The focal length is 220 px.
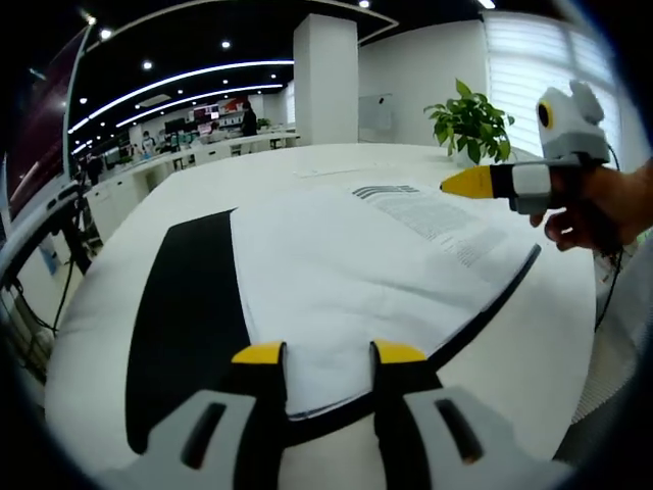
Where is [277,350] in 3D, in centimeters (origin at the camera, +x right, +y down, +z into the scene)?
(-2.5, 5.2, 9.4)

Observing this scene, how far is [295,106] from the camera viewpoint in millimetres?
2661

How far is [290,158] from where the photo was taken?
0.680 m

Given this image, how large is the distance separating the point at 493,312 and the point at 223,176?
0.642 m

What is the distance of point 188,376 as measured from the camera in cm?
9.5

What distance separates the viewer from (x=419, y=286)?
15.5cm

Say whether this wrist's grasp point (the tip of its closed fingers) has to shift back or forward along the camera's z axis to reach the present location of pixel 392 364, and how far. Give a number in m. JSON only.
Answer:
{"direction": "back", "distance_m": 0.034}

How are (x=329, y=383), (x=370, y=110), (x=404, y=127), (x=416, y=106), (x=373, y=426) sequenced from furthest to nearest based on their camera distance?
(x=370, y=110)
(x=404, y=127)
(x=416, y=106)
(x=329, y=383)
(x=373, y=426)

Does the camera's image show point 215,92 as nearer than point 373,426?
No

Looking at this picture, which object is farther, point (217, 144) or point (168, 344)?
point (217, 144)

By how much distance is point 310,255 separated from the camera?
19.8cm

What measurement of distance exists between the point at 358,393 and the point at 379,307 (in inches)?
2.49

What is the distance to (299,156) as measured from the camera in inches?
27.75

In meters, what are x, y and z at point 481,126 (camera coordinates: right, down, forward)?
(0.544, -0.424, 0.535)

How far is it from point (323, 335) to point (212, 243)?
0.179 m

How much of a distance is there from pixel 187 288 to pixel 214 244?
7.5cm

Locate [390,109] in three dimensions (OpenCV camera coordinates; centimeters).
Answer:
(92.5, -203.5, 268.0)

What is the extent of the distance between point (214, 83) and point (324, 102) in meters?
4.796

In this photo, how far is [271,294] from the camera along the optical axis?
0.522ft

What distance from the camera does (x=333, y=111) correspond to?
8.146 feet

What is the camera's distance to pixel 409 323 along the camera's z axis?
12.8cm

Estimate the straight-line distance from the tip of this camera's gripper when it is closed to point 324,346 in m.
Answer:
0.008

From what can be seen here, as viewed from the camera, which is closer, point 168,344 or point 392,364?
point 392,364

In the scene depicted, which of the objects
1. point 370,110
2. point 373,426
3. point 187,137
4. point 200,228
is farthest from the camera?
point 187,137

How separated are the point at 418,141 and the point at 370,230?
9.763 feet

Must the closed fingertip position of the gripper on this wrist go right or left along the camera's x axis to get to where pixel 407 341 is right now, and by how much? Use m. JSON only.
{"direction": "right", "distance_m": 0.045}

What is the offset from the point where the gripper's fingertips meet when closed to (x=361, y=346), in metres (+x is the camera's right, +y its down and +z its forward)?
(0.016, 0.002, 0.002)
